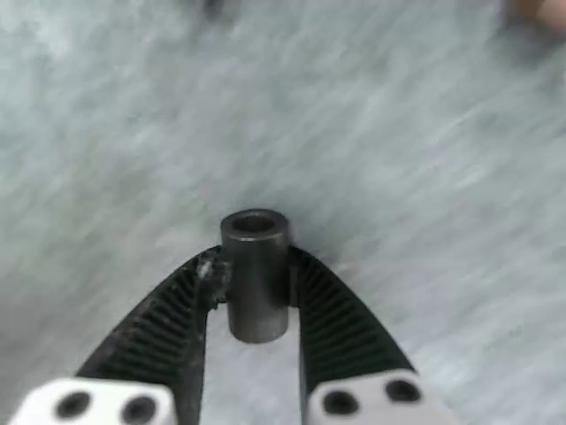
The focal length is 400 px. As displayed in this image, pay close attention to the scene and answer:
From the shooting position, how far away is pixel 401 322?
5.01 inches

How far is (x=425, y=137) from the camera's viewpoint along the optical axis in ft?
0.32

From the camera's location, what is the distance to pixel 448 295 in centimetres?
12.1

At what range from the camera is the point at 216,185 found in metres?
0.10

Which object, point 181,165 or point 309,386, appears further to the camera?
point 181,165

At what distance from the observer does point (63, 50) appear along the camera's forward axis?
0.09 metres

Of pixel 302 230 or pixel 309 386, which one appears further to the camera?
pixel 302 230

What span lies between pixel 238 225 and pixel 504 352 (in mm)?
99

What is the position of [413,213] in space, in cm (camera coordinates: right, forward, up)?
(3.6, 10.7, -0.2)

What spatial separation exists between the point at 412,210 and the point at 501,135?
27 millimetres

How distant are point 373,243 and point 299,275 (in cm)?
2.3

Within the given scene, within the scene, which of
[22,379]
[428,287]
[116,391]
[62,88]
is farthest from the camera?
[22,379]

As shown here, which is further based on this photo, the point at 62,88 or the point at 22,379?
the point at 22,379

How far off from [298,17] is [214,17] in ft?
0.06

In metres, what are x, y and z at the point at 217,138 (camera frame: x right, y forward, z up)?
(-0.015, 0.099, 0.017)

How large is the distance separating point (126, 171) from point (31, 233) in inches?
1.45

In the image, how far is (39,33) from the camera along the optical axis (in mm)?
89

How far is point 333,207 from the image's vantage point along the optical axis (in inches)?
4.21

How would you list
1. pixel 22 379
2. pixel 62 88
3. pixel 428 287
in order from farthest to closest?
1. pixel 22 379
2. pixel 428 287
3. pixel 62 88

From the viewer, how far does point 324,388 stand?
75 mm

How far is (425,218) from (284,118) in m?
0.05

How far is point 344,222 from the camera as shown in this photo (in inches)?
4.30

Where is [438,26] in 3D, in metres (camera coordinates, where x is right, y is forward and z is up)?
(0.034, 0.085, 0.038)
